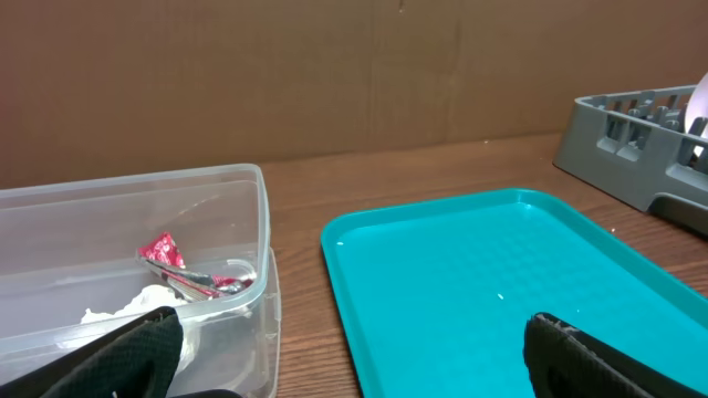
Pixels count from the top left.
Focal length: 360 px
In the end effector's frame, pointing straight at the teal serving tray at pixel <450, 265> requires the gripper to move down.
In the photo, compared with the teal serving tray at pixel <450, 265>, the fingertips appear lower.
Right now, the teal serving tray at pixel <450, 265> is 11.4in from the gripper tips.
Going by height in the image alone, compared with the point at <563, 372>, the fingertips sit higher.
